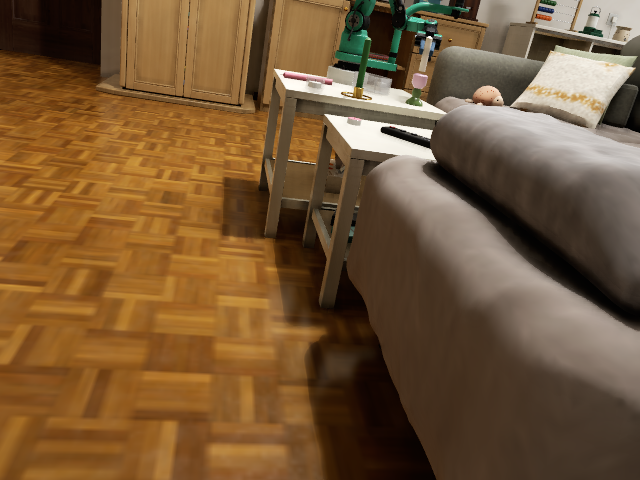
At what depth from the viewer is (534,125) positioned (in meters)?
0.82

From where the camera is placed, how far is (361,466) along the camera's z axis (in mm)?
854

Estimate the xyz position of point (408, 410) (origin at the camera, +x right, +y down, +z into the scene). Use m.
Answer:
(0.121, 0.232, 0.727)

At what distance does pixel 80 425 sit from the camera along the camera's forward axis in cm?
83.2

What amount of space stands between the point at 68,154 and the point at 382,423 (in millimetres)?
1669

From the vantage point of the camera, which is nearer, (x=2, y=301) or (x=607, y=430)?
(x=607, y=430)

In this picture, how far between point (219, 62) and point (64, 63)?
1.51 metres

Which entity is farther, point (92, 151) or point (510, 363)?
point (92, 151)

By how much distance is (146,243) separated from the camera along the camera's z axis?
1.46 m

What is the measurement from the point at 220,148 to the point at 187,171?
0.45 m

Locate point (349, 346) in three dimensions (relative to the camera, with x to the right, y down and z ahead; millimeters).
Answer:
(64, 233, 1165)

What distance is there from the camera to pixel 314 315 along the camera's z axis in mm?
1261

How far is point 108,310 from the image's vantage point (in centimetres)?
113.3

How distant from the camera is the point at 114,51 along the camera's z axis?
3724 millimetres

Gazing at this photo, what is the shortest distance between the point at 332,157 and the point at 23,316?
1896 millimetres

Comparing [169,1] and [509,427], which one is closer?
[509,427]

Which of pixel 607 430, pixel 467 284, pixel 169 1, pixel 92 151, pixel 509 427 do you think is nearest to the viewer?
pixel 607 430

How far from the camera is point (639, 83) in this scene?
2.21 metres

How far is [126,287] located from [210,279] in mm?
202

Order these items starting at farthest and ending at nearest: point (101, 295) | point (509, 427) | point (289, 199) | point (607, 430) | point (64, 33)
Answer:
point (64, 33), point (289, 199), point (101, 295), point (509, 427), point (607, 430)

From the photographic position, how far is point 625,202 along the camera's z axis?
0.56m

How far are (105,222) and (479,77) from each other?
1.68 m

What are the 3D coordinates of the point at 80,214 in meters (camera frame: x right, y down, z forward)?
(-0.700, -0.075, 1.558)
